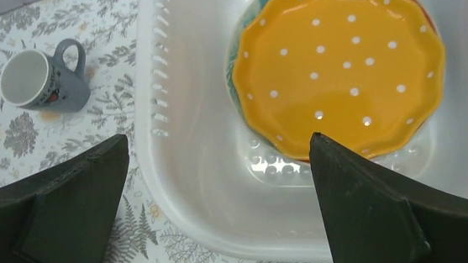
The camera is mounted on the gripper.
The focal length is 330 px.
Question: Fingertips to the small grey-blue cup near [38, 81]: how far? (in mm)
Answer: About 313 millimeters.

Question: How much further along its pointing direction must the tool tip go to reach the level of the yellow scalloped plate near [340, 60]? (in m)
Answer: About 0.159 meters.

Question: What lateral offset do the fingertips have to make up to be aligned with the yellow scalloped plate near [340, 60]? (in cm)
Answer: Right: 11.8 centimeters.

